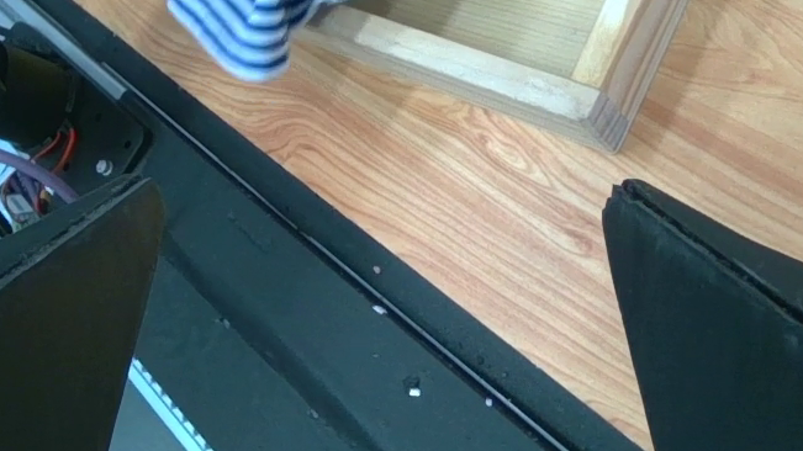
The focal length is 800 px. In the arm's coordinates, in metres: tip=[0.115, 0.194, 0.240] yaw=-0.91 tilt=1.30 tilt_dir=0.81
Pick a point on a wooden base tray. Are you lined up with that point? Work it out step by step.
Wooden base tray: at (518, 14)
Going straight down, the gripper lands at: (641, 326)
Offset right in the picture ≈ -0.041 m
Offset up in the picture ≈ 0.159 m
Picture right, in the arm's axes = (cos(yaw), sin(yaw)) = (cos(-0.91), sin(-0.91)) = (0.614, -0.790)
Picture up, in the arm's axes = (-sin(yaw), cos(yaw)) = (0.790, 0.614)
Move = offset right · picture right + offset up · picture up = -0.041 · (0.614, -0.790) + 0.159 · (0.790, 0.614) = (0.100, 0.130) m
Goal = tip + move = (0.115, 0.194) + (0.100, 0.130) = (0.215, 0.324) m
Distance to move = √(0.100² + 0.130²) = 0.164 m
Lined up (within 0.02 m)? 0.164 ≥ 0.02, so no
